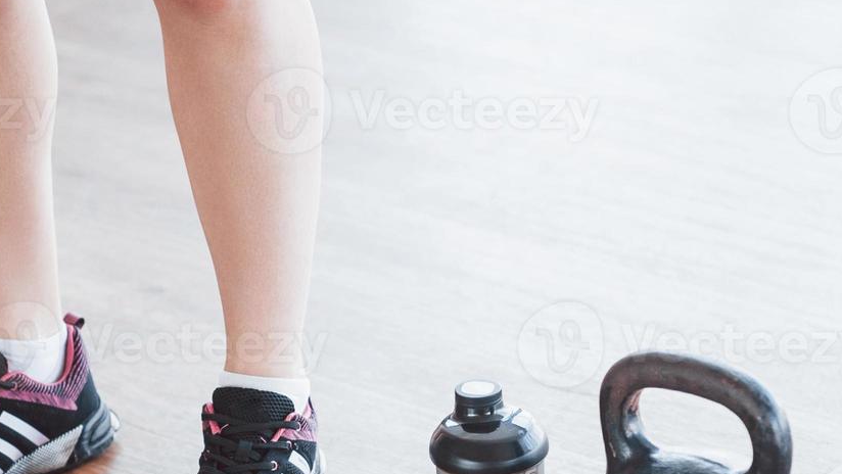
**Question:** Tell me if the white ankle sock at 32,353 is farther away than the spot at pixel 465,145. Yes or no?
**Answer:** no

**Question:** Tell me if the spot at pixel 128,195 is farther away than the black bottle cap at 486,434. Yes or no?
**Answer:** yes

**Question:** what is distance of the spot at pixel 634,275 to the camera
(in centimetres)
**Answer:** 267.2 cm

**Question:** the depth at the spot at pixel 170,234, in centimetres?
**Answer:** 281.0 cm

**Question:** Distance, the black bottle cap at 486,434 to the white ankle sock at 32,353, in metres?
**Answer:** 0.468 m

